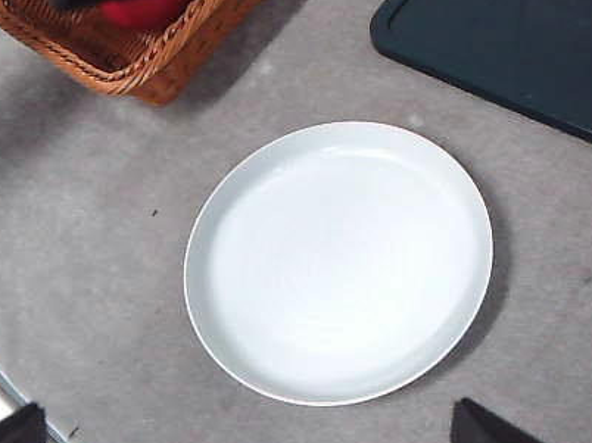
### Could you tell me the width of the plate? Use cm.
18.4 centimeters

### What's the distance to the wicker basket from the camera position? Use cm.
44.5 centimeters

